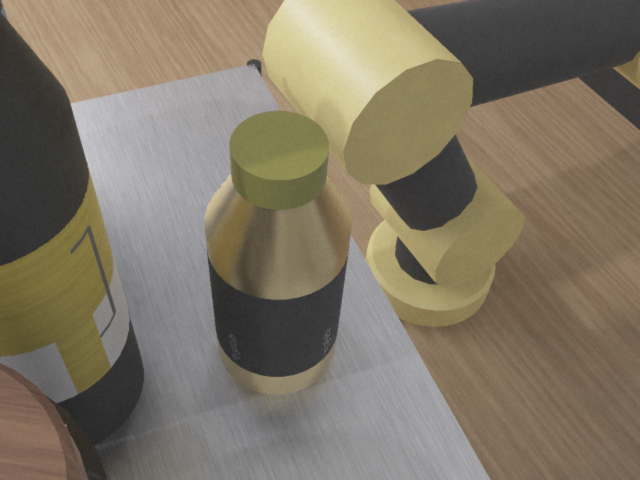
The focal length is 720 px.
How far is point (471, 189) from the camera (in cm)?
56.7
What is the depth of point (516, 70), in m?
0.481
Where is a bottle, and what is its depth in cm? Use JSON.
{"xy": [277, 254], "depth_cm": 22.6}
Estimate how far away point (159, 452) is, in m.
0.274
